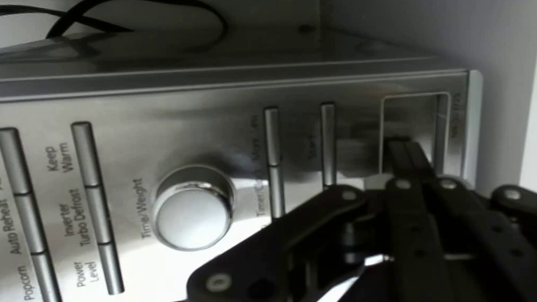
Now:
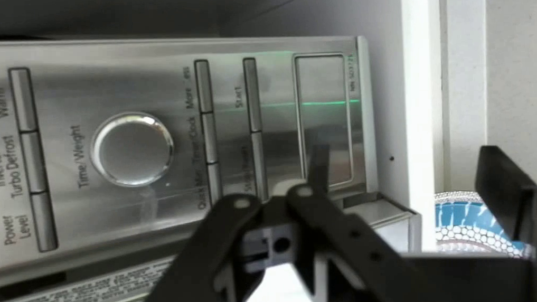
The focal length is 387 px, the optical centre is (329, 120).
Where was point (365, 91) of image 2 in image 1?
[472, 135]
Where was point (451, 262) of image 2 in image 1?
on the gripper
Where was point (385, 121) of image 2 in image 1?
[492, 166]
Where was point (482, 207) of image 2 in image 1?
out of view
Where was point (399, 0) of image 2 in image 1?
out of view
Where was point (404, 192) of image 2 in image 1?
hidden
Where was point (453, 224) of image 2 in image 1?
out of view
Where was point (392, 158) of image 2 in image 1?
hidden
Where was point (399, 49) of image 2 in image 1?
[528, 88]
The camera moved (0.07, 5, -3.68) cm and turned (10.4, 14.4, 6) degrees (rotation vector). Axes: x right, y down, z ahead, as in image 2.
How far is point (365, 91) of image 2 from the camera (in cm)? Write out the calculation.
Same point in image 1: (472, 135)
Lens distortion: small
Corrected for the turn = (472, 135) rotated by (-10.4, -14.4, -6) degrees = (375, 194)
Parallax in y = 194 - 91 = 103 px
Pixels from centre = 194 - 120 = 74 px
Depth = (focal length * move down - pixels from centre * move ahead) / parallax = (387 * 5 - 74 * (-3.68)) / 103 = (1935 - (-272.32)) / 103 = 2207.32 / 103 = 21.4 cm
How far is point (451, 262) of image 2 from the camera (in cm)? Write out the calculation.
Same point in image 1: it moves with the camera, so can't triangulate
Depth ~ 9.2 cm
